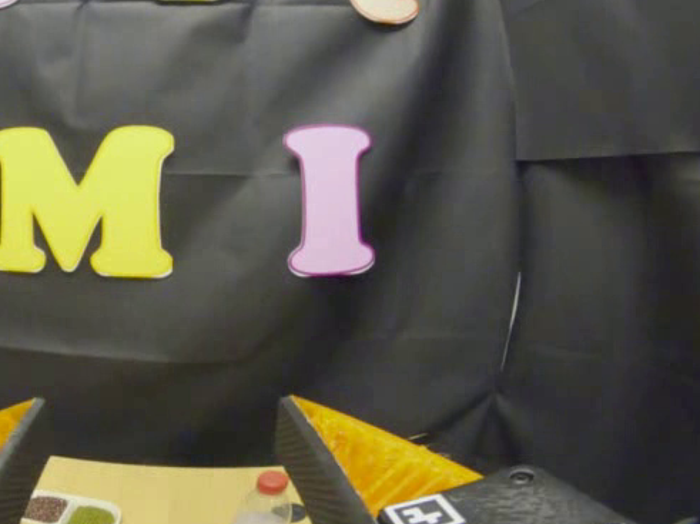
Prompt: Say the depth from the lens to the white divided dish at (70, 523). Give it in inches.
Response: around 17.6 in

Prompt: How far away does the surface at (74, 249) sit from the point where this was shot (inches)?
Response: around 26.0 in

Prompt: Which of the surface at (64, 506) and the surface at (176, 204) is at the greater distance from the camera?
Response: the surface at (176, 204)

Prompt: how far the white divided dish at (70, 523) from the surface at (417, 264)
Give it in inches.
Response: around 30.6 in

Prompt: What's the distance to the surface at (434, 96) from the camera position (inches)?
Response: around 34.4 in

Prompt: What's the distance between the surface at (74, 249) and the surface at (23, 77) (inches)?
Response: around 14.5 in

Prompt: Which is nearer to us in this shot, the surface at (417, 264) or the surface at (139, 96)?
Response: the surface at (139, 96)

